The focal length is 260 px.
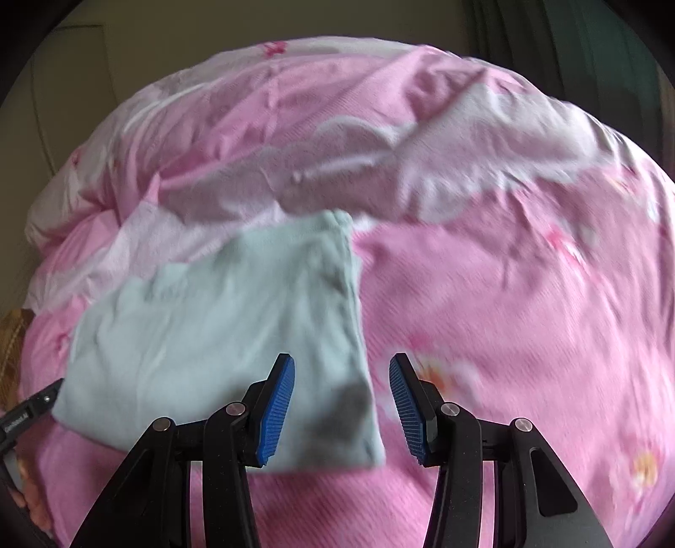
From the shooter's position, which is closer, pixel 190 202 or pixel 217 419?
pixel 217 419

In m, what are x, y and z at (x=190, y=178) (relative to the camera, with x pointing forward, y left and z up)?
(0.270, 0.194, 0.142)

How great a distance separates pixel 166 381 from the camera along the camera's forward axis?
0.154m

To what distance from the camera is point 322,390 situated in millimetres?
146

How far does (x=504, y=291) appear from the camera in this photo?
0.527ft

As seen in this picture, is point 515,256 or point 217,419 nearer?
point 217,419

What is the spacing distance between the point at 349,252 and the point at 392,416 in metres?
0.117

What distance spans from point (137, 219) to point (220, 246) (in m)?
0.160

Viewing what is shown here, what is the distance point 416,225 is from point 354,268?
0.240 feet

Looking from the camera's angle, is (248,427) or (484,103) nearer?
(248,427)

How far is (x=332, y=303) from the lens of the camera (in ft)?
0.571

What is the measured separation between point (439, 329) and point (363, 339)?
0.050m

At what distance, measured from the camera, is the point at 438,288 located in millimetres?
174

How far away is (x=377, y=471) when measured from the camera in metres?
0.116

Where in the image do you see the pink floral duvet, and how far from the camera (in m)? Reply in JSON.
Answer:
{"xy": [506, 295], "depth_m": 0.159}

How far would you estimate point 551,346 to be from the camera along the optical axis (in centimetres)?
13.2

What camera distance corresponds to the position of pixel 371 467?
0.117m

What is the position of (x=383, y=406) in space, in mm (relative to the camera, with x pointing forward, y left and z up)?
(142, -25, -69)
